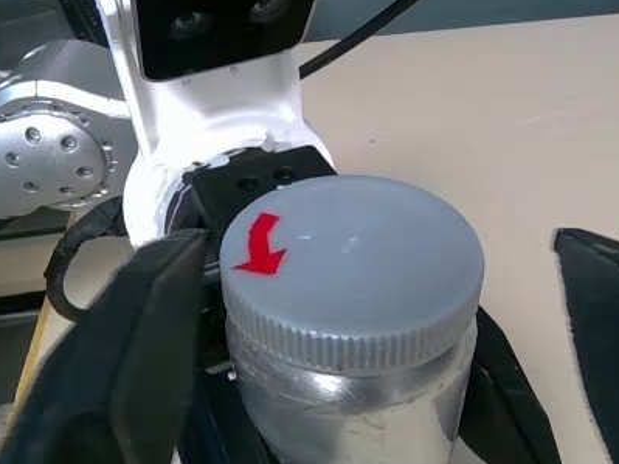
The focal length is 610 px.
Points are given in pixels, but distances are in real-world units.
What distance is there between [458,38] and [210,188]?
1.814 ft

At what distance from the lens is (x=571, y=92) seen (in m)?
0.541

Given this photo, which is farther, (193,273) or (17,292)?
(17,292)

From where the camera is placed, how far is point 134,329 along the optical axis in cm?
9.1

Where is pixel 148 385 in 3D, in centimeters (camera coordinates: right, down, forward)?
(-2.4, 2.3, 9.2)

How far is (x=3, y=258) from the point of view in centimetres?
97.9

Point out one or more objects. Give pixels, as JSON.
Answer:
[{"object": "bottle", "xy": [354, 356]}]

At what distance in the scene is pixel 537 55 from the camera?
0.609m

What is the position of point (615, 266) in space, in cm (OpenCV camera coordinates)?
(5.1, 0.6, 10.0)

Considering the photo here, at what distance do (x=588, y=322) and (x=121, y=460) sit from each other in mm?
80

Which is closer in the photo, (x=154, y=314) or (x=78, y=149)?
(x=154, y=314)

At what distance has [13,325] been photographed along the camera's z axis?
0.970 m

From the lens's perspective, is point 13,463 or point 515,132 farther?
point 515,132

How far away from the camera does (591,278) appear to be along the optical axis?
10.8 centimetres

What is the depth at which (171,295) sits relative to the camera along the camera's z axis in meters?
0.106

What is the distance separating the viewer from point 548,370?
0.306 metres

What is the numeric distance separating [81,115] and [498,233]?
0.266 meters
